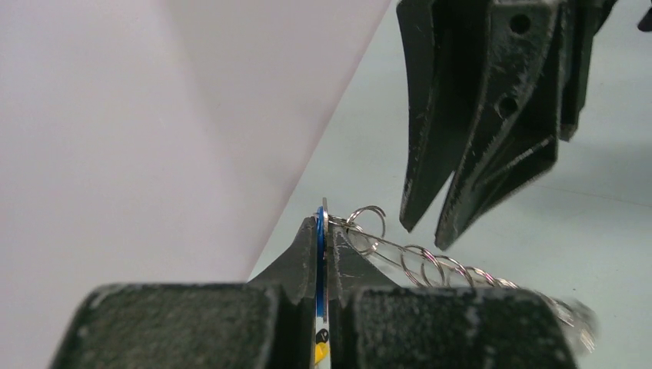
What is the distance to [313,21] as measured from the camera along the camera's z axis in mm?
657

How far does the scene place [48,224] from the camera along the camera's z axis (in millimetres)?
482

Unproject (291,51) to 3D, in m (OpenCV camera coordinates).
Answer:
(-0.073, -0.261, 0.644)

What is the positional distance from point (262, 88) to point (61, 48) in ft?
0.987

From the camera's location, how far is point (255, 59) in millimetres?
607

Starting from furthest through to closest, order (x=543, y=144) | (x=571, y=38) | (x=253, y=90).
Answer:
(x=253, y=90), (x=543, y=144), (x=571, y=38)

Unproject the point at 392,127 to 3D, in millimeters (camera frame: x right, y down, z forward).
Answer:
(116, -104, 600)

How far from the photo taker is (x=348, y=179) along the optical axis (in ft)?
2.039

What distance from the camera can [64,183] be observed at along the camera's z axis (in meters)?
0.482

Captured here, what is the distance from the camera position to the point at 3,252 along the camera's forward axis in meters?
0.460

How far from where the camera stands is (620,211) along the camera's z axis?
0.338 m

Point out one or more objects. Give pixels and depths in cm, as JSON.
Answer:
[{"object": "blue tag", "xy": [320, 257], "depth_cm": 10.1}]

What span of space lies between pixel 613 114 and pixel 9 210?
780 mm

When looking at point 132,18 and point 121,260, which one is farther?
point 121,260

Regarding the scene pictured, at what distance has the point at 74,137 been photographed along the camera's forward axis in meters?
0.476

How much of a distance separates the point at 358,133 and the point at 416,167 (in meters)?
0.484

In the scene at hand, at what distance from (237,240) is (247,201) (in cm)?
8.3

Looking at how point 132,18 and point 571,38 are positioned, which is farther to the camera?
point 132,18
